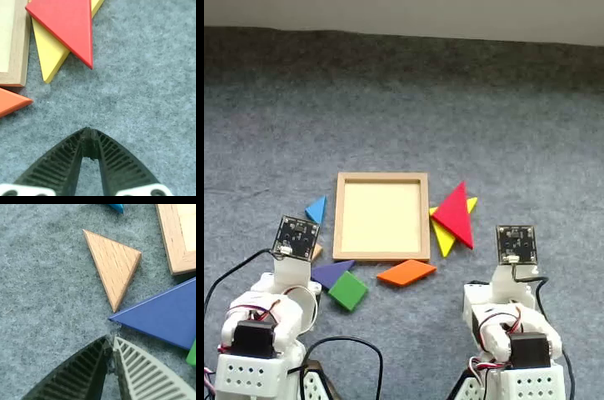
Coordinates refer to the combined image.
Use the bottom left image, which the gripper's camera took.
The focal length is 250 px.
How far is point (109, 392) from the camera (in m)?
0.136
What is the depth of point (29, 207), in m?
0.147
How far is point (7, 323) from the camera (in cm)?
14.2
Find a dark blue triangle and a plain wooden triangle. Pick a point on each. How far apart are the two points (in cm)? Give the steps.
Dark blue triangle: pixel (179, 309), depth ≈ 12.6 cm
Plain wooden triangle: pixel (114, 268), depth ≈ 13.2 cm
Difference across the image ≈ 4.0 cm
Depth difference = 13.2 - 12.6 = 0.6 cm
Total distance = √(difference across the image² + depth difference²) = √(4.0² + 0.6²) = 4.0 cm
